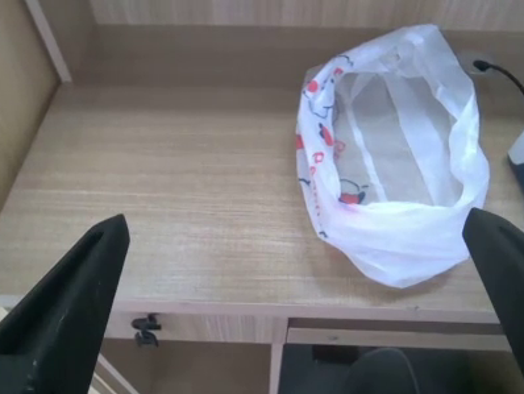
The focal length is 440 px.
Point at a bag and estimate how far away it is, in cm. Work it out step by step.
Pixel: (393, 165)
Edge pixels: (299, 176), (478, 144)
Apparent span = sqrt((478 - 299)^2 + (176 - 144)^2) = 182 px
Actual span: about 20.6 cm
Distance = focal length * actual span / apparent span = 440 * 20.6 / 182 = 49.8 cm
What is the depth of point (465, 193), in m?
0.376
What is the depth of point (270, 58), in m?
0.630
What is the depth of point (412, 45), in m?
0.552
